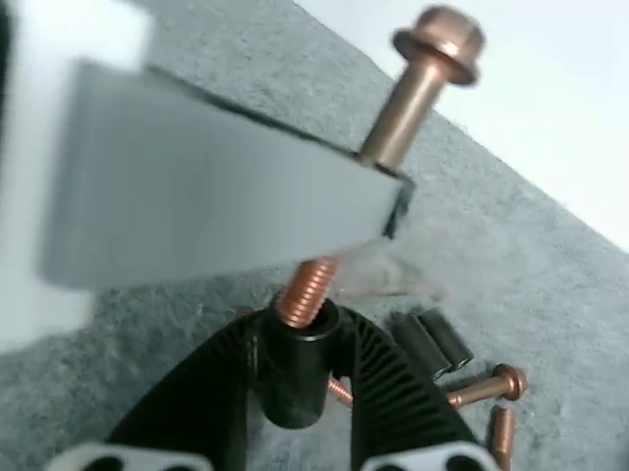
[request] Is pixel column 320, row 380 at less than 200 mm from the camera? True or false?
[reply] True.
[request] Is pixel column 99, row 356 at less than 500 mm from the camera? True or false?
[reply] True.
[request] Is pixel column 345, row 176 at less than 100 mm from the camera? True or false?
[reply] True.
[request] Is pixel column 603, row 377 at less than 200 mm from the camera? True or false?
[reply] False.
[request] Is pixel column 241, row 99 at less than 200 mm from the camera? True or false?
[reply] False.
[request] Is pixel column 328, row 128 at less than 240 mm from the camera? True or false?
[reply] False.
